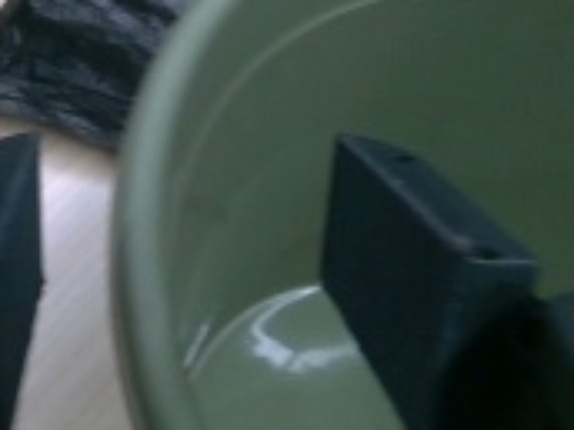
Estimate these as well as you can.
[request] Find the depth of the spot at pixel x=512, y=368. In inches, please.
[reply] 3
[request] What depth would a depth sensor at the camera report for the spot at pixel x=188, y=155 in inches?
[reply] 6
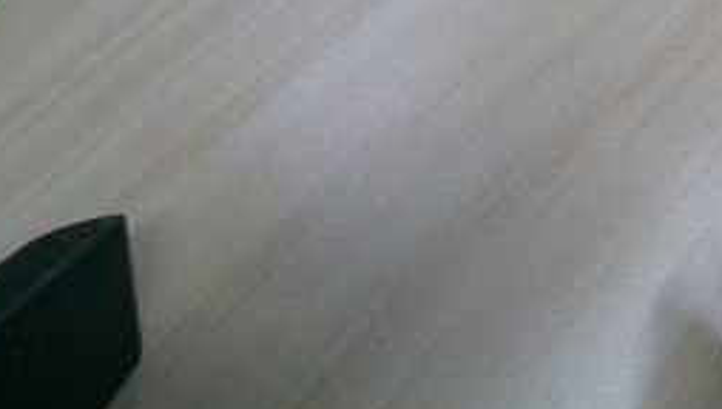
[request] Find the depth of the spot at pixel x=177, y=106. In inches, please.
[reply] 5
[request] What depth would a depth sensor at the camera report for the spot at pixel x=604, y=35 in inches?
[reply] 5
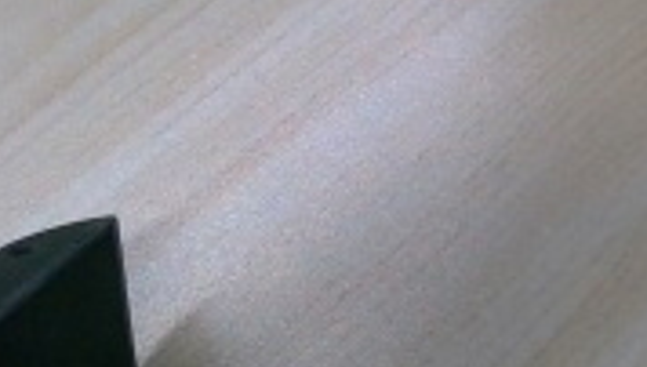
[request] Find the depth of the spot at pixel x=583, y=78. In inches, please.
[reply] 4
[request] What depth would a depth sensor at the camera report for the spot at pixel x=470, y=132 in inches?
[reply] 4
